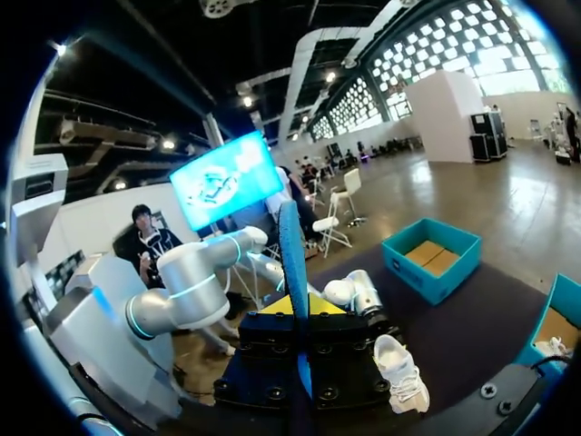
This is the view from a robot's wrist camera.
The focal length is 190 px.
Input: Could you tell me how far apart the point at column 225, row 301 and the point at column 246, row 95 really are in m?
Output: ~6.30 m
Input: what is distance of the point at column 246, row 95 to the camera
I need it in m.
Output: ~4.83 m
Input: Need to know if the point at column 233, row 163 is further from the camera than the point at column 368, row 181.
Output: no
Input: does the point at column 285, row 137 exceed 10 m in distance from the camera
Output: no
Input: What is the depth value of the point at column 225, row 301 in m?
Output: ~0.39 m
